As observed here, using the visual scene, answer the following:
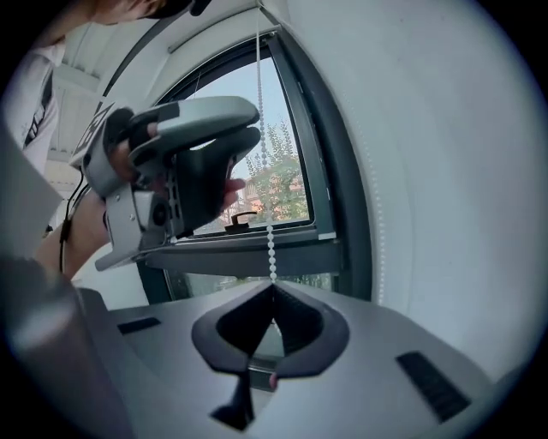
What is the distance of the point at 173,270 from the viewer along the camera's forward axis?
1.171 feet

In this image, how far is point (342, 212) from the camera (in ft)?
0.664

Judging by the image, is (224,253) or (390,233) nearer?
(390,233)

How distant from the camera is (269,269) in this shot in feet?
0.885

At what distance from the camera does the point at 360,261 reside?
17.4cm

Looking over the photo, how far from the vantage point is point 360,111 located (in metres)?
0.123

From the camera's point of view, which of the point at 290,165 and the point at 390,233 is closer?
the point at 390,233

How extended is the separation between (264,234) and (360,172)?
0.704ft

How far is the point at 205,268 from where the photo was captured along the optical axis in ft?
1.032

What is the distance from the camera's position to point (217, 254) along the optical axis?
0.302 meters

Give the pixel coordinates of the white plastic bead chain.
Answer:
[271,244]

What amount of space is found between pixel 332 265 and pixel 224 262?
0.248 meters

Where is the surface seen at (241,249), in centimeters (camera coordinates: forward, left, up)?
(28.3, 7.5, -7.6)

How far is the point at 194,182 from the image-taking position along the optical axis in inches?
4.76

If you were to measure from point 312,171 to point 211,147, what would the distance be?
0.176m

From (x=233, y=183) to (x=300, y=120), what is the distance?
0.218 metres

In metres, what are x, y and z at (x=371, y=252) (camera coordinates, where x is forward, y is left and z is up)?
(0.171, -0.152, -0.057)

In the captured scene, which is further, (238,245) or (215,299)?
(238,245)
